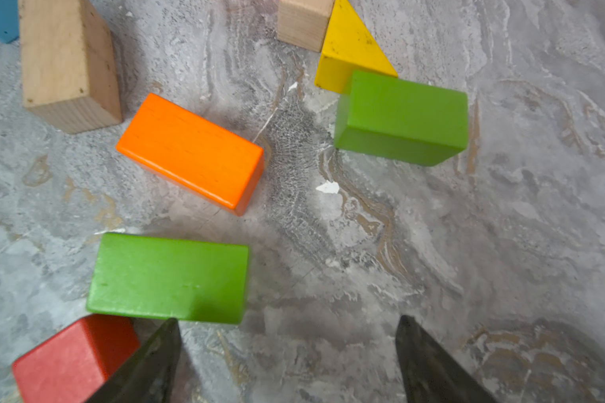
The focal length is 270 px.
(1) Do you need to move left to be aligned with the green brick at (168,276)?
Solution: Yes
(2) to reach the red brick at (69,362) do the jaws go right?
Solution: No
